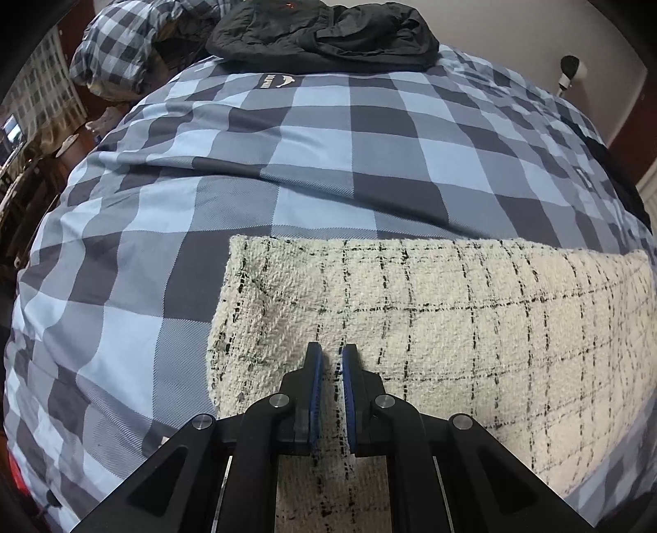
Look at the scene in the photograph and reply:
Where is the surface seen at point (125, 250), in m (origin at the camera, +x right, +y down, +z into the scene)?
(-0.194, -0.031, 0.176)

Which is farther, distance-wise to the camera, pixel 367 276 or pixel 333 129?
pixel 333 129

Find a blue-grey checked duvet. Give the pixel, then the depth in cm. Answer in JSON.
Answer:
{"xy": [312, 163], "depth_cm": 21.9}

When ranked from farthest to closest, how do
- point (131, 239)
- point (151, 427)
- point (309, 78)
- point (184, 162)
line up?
point (309, 78), point (184, 162), point (131, 239), point (151, 427)

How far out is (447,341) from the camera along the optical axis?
0.412 ft

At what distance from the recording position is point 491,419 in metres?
0.11

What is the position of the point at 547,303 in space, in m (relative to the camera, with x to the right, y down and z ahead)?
(0.141, 0.013, 0.122)

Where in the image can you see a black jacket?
[324, 35]

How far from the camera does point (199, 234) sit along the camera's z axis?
7.23 inches

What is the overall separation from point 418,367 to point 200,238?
18.1 cm

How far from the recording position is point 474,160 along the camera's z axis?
241 mm

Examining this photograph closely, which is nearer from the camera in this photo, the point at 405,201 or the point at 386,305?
the point at 386,305

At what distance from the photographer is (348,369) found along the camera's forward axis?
0.329 ft

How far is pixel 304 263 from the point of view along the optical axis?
14.8cm

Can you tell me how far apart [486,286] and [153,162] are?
0.34m

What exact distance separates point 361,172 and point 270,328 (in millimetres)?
165

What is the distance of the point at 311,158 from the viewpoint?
8.76 inches

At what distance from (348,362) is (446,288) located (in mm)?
75

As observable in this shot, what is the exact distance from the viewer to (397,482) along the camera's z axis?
0.154 feet
